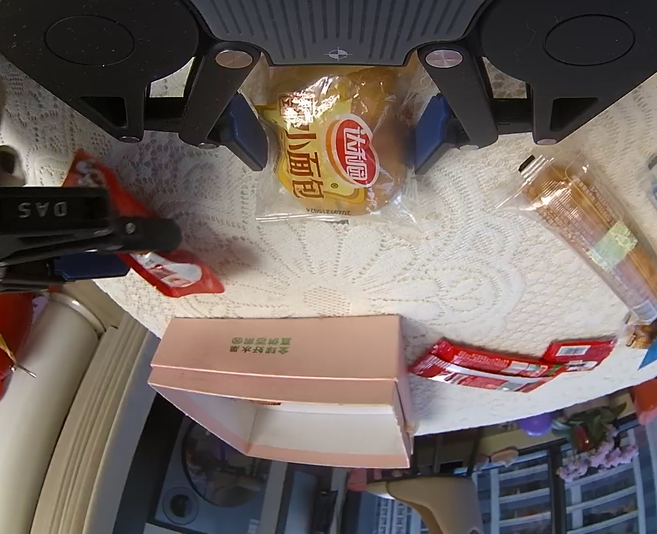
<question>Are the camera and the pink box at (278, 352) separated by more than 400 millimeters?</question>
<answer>Nope</answer>
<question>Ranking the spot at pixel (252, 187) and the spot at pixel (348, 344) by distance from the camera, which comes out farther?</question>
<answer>The spot at pixel (348, 344)</answer>
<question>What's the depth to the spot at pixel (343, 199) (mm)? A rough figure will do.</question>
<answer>Around 131 millimeters</answer>
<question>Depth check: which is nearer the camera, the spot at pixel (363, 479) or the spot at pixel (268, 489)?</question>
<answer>The spot at pixel (268, 489)</answer>
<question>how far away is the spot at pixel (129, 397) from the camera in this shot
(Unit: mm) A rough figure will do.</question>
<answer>Around 789 millimeters</answer>
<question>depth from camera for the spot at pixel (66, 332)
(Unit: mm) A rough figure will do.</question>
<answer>Around 1269 millimeters</answer>
